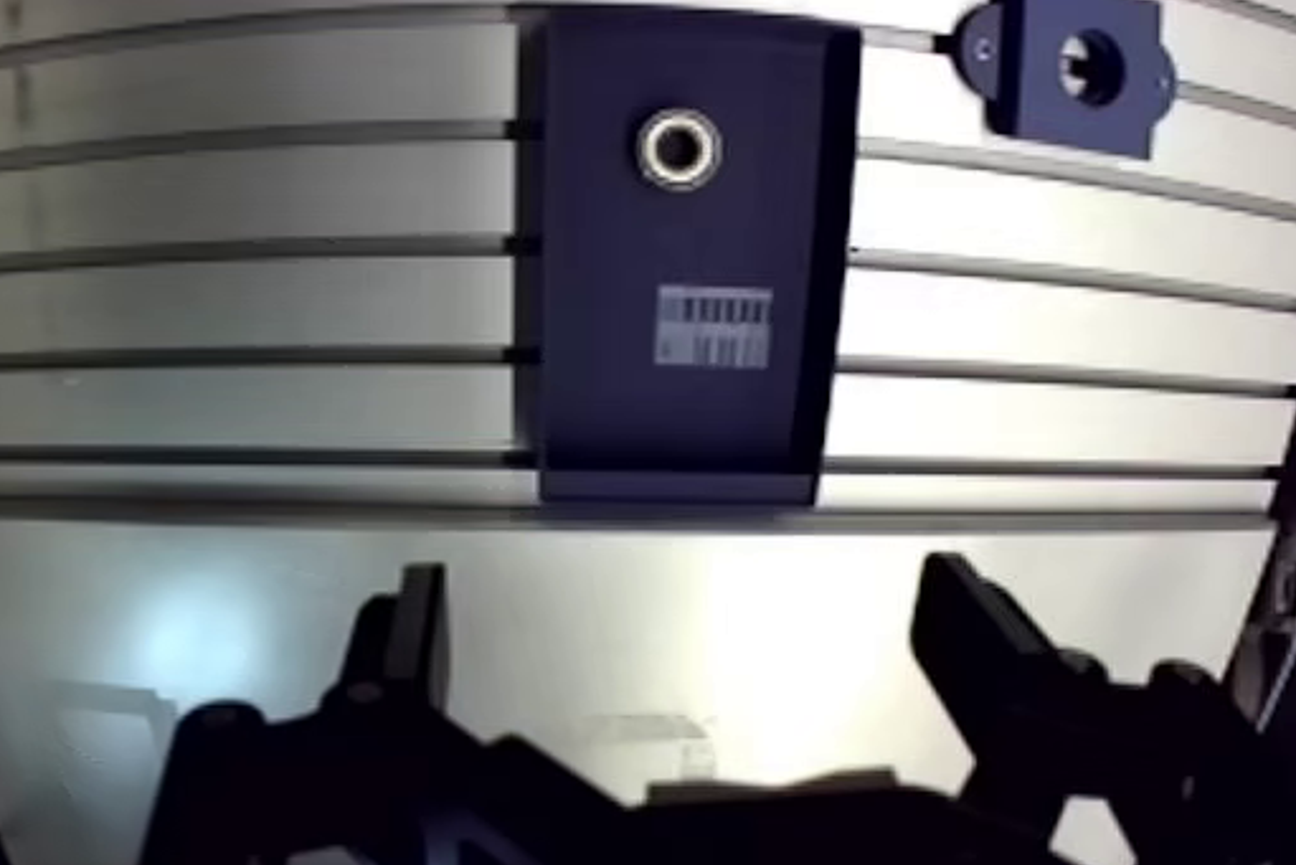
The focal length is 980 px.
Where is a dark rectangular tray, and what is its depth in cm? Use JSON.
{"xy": [688, 391], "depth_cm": 42.7}
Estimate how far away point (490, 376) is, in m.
0.435
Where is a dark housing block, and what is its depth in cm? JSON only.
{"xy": [1071, 67], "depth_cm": 36.3}
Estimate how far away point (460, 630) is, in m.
0.478
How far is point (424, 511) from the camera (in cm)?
46.0
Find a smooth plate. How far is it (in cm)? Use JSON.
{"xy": [536, 594], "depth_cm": 46.8}
